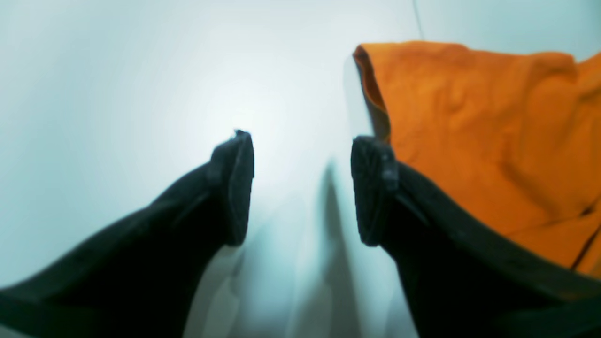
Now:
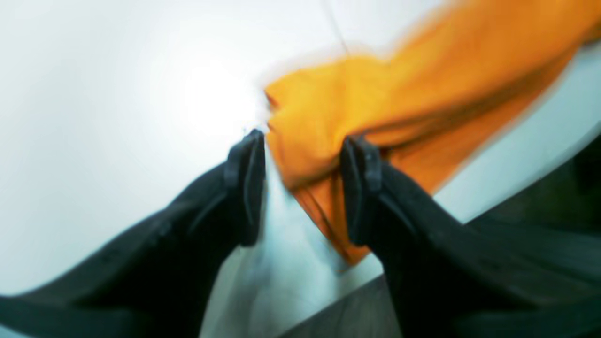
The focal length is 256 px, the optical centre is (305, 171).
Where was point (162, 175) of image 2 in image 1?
[253, 303]
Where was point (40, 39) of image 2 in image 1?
[159, 138]
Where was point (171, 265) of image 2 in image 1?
on the gripper
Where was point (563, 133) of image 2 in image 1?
out of view
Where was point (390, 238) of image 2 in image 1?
on the gripper
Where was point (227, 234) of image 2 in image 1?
on the gripper
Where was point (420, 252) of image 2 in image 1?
on the gripper
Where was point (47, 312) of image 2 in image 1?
on the gripper
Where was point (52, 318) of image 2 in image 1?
on the gripper
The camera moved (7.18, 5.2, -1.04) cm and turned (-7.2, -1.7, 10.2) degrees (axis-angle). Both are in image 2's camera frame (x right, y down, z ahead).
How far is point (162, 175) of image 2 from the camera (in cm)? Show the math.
In image 1: (253, 303)
Lens distortion: small
Corrected for the turn = (253, 303) rotated by (7.2, 1.7, -10.2) degrees = (283, 270)
Shift in x = 283 - 162 = 121 px
Pixels from centre = 283 - 305 = -22 px
Depth = (focal length * move right - pixels from centre * move ahead) / shift = (256 * 7.18 - (-22) * (-1.04)) / 121 = (1838.08 - 22.88) / 121 = 1815.2 / 121 = 15.0 cm
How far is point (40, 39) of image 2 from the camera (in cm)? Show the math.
In image 1: (159, 138)
Lens distortion: too large to triangulate
Estimated depth: about 13.3 cm
